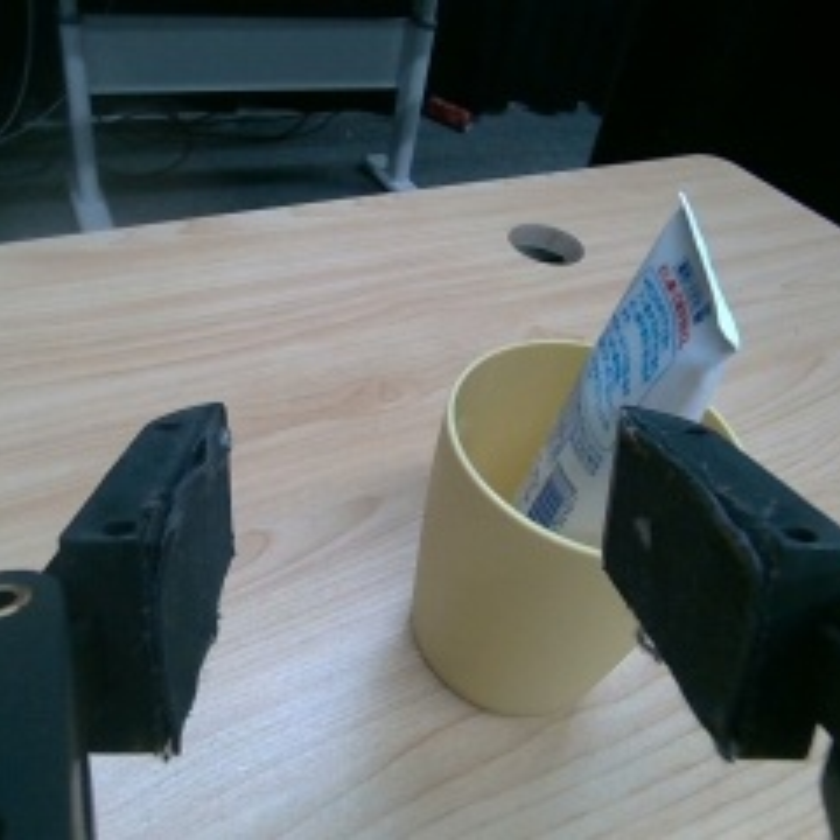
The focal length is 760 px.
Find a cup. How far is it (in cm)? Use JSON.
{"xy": [523, 621], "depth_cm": 20.8}
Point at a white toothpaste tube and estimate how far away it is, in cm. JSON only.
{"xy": [670, 341], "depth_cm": 17.4}
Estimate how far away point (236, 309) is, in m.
0.40
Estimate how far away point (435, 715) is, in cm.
25.1
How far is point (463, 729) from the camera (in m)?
0.25
